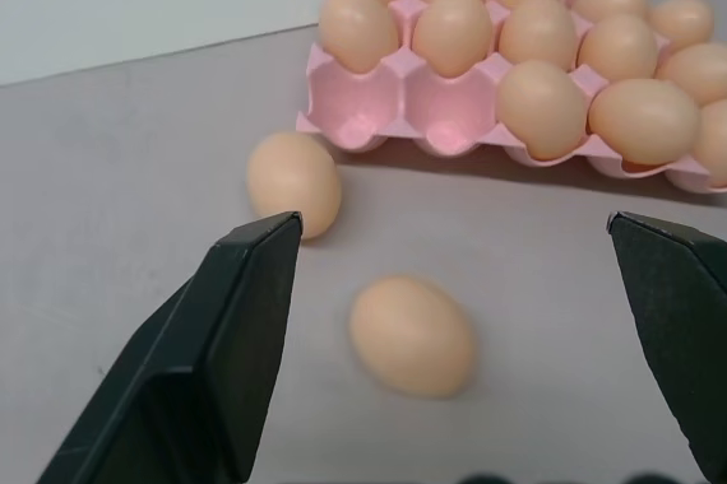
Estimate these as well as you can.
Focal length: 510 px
Operator: The pale tan egg is fixed in place; which horizontal direction should the pink moulded egg carton at column 403, row 99 be shifted to reach it?
Robot: right
Operator: Is the pale tan egg thinner than 4 inches across?
Robot: yes
